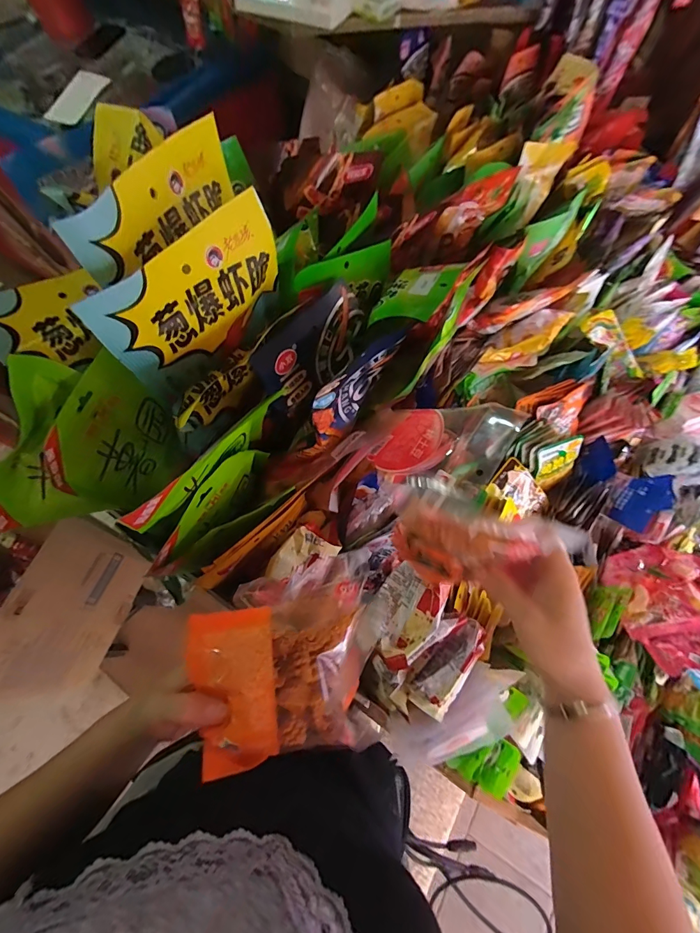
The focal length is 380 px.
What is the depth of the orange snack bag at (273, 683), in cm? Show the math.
Opposite edges: (352, 585), (203, 781)
True span ≈ 18.1 cm
Apparent span = √((352 − 203)² + (781 − 585)²) = 246 px
Depth = focal length × true span / apparent span = 380 × 18.1 / 246 = 28.0 cm
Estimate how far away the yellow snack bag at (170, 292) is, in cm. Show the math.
Opposite edges: (94, 337), (269, 220)
True span ≈ 18.8 cm
Apparent span = √((269 − 94)² + (337 − 220)²) = 211 px
Depth = focal length × true span / apparent span = 380 × 18.8 / 211 = 33.9 cm
